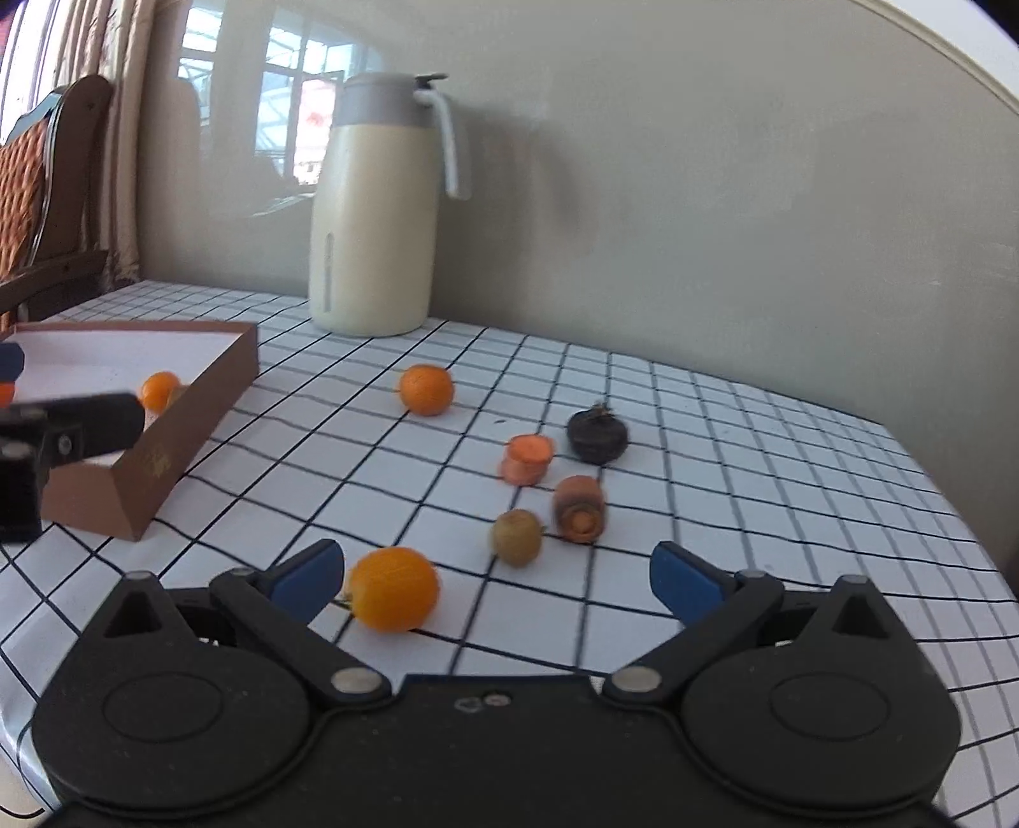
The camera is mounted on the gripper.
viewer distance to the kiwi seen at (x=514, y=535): 20.9cm
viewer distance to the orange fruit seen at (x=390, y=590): 16.7cm
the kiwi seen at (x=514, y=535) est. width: 2.4cm
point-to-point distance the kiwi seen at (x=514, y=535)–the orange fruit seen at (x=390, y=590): 6.5cm
